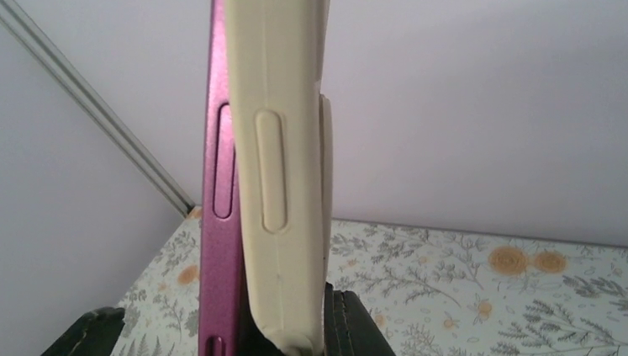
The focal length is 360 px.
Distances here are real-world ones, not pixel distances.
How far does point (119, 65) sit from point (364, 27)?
1.334 ft

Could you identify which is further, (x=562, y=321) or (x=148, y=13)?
(x=148, y=13)

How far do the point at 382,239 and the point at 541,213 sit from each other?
19.6 cm

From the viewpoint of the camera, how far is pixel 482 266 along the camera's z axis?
0.422 metres

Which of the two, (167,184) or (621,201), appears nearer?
(621,201)

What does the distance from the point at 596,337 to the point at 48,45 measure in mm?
830

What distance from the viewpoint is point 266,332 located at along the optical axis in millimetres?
62

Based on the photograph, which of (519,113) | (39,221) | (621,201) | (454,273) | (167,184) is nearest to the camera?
(519,113)

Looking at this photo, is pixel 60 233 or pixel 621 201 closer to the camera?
pixel 621 201

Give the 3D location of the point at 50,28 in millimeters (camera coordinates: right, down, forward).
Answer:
(-411, -234, 556)

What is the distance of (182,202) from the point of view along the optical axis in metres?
0.799

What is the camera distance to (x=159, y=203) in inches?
30.16

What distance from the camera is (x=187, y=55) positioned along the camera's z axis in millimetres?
458

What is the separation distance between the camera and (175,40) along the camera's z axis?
45.0 cm

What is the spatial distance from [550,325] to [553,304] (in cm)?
2.4

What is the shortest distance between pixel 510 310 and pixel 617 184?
6.17 inches

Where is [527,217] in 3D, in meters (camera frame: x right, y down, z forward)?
(0.244, 0.045, 0.414)

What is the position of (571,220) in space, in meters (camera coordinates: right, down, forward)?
(0.277, 0.045, 0.389)

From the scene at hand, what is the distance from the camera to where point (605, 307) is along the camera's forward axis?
0.343 meters

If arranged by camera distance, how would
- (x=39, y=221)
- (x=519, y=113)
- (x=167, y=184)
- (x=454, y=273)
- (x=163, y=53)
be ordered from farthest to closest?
(x=167, y=184) → (x=39, y=221) → (x=163, y=53) → (x=454, y=273) → (x=519, y=113)

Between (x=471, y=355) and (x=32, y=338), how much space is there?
67.2 centimetres

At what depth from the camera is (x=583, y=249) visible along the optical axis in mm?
388

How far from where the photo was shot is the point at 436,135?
38.2 cm
